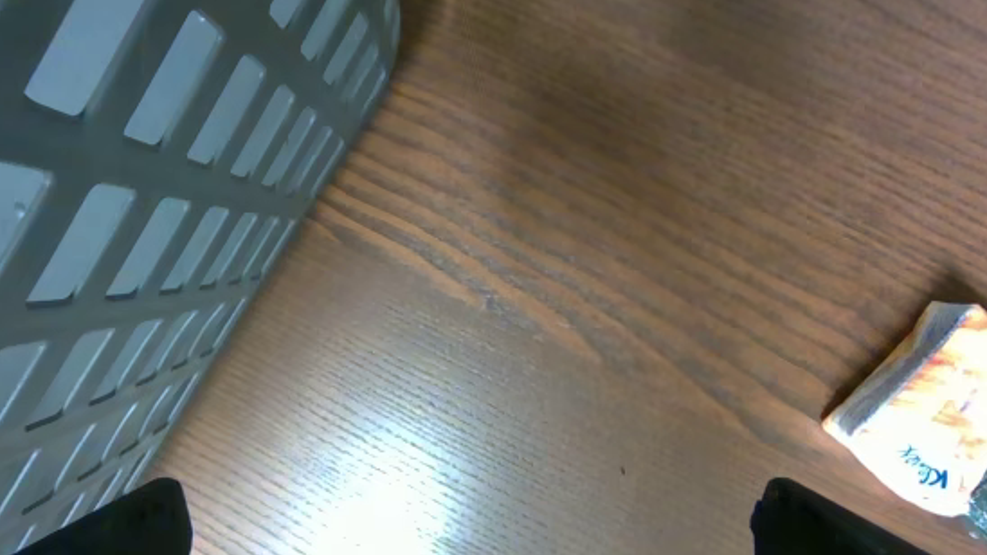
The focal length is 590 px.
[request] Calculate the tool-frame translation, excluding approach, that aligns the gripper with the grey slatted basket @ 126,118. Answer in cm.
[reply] left by 6.7 cm, then up by 5.5 cm
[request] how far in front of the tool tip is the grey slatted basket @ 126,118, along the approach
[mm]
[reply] approx. 50 mm
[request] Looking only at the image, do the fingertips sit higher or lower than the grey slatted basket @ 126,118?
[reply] lower
